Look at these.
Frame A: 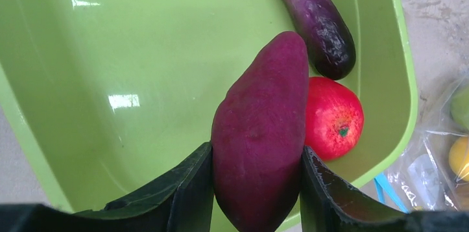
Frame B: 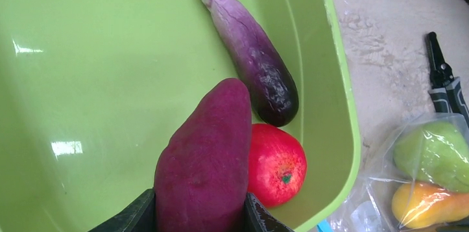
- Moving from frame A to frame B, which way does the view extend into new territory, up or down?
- Up
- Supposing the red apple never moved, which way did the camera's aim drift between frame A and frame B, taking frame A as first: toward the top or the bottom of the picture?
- The top
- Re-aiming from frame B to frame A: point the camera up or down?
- Down
